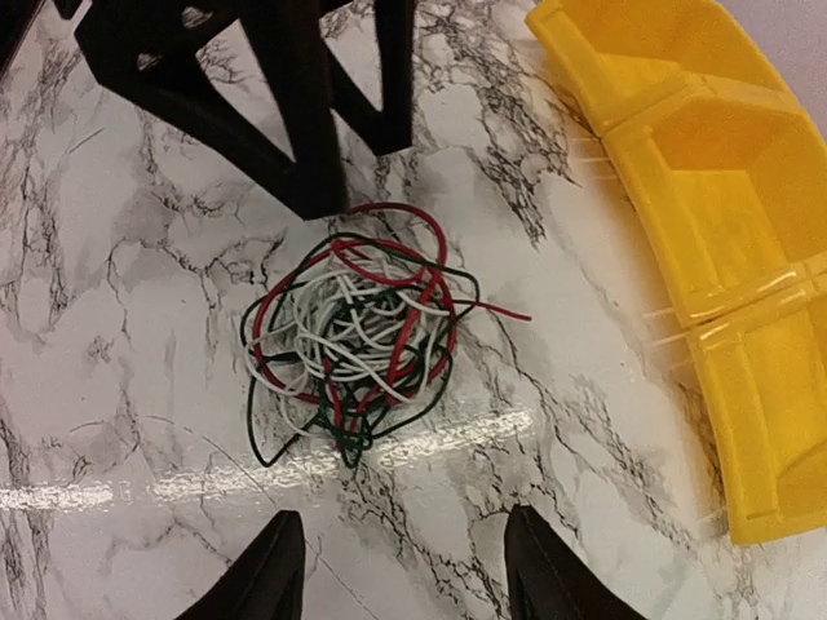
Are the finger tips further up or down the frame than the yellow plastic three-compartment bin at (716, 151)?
down
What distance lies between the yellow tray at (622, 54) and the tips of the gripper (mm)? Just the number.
382
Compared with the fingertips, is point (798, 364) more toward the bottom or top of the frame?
top
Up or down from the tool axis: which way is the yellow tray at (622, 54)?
up
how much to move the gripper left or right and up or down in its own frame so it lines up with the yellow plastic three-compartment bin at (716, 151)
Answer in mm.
right by 219, up by 78
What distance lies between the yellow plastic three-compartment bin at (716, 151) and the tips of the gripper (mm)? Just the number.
310
